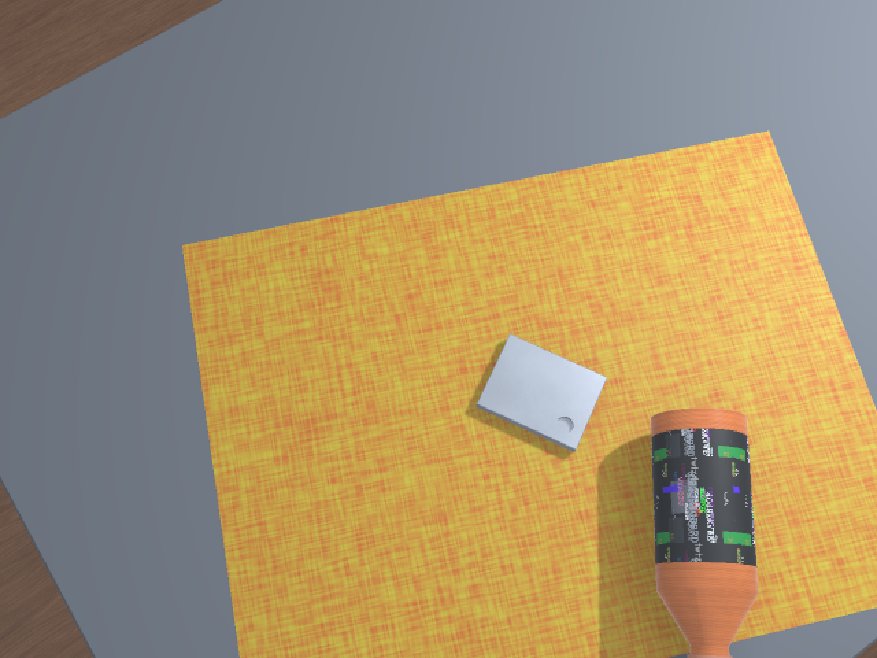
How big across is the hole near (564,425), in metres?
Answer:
0.013 m
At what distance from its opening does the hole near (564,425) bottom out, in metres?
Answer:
0.003 m
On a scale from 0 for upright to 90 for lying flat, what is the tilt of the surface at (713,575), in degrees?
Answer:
82 deg
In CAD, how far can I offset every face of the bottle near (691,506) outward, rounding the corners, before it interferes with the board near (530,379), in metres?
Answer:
0.044 m
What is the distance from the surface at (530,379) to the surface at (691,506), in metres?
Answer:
0.157 m
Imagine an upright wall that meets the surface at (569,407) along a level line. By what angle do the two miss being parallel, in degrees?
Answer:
90 deg
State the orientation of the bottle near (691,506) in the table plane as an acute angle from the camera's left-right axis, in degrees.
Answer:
87 deg
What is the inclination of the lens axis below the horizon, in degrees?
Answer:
71 deg
